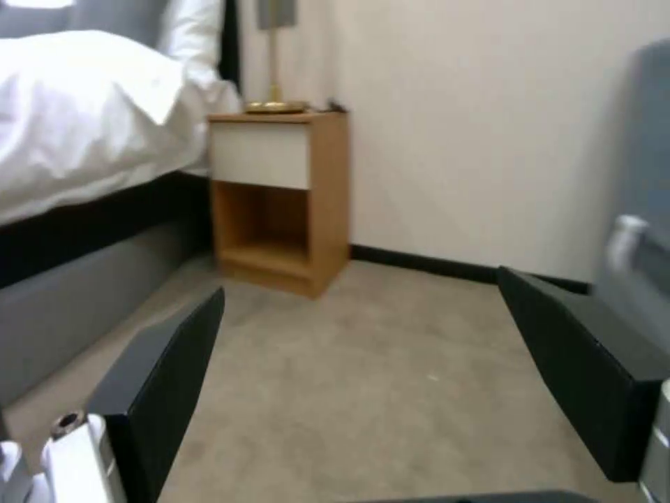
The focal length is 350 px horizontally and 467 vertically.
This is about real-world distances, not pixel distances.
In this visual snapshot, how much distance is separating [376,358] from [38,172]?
0.81 m

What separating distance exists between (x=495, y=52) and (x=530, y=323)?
1.13 meters

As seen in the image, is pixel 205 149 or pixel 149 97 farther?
pixel 205 149

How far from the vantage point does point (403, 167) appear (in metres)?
1.23

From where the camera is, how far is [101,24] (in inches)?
42.35

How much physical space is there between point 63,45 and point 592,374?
1.24 m

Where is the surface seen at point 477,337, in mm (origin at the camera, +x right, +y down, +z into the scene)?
(392, 187, 938)

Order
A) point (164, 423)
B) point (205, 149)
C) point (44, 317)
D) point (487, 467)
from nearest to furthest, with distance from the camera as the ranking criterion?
point (164, 423) < point (487, 467) < point (44, 317) < point (205, 149)

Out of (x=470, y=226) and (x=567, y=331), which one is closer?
(x=567, y=331)

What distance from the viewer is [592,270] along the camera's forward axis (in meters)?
1.06

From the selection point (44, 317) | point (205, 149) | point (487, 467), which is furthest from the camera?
point (205, 149)

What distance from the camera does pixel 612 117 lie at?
96.2 cm

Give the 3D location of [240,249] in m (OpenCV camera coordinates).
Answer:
(-0.350, 0.006, 1.283)

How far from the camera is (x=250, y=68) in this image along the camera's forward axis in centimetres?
138.1

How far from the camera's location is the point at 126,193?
1003 millimetres

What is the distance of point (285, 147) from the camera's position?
102.2 cm

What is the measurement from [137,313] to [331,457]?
735 millimetres

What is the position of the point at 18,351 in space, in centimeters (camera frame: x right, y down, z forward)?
(-69.0, 17.2, 74.4)

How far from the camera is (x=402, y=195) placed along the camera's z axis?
125.6cm

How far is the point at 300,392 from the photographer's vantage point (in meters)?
0.77

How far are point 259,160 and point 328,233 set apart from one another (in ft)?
0.95

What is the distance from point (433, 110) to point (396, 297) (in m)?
0.49
